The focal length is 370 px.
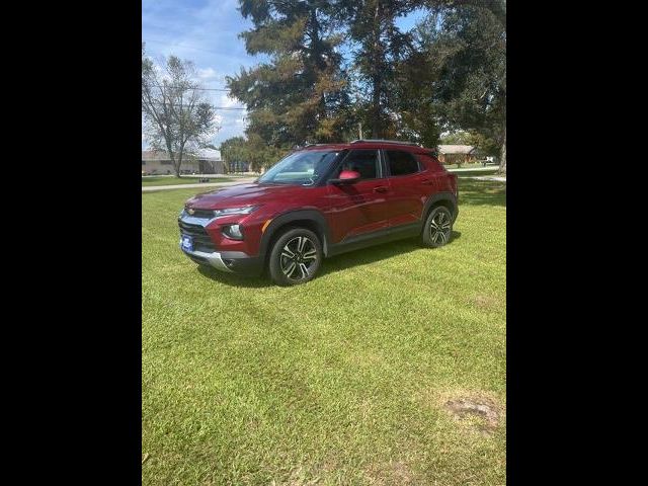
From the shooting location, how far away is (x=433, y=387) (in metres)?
2.28

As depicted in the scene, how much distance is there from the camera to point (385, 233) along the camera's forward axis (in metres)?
4.98

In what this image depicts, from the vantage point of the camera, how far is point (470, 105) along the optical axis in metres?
16.8

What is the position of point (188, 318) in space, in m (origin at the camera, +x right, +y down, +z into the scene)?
(-1.25, 0.70, 3.45)

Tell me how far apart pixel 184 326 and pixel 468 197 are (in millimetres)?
8805

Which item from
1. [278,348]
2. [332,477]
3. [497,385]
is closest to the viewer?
[332,477]

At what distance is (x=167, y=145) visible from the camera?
1534 centimetres

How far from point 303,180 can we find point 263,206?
767mm

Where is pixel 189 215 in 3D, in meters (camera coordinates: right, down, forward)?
(-1.51, -0.31, 4.20)

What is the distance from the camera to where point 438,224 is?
18.9ft

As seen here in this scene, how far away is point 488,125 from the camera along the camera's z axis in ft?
44.3

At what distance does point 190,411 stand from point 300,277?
223 centimetres

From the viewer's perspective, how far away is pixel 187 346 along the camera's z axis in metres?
2.93

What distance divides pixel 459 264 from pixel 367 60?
45.1ft

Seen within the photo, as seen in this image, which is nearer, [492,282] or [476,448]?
[476,448]

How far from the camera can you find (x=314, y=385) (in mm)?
2338

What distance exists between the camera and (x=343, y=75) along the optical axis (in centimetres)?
1880

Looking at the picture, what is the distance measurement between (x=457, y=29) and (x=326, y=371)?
13225 mm

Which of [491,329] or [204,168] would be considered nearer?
[491,329]

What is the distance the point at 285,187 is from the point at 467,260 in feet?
8.56

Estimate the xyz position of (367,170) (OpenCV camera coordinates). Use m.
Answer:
(0.55, -0.93, 4.81)

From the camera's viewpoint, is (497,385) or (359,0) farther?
(359,0)

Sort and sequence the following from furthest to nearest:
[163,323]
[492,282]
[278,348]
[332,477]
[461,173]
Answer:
[461,173] → [492,282] → [163,323] → [278,348] → [332,477]
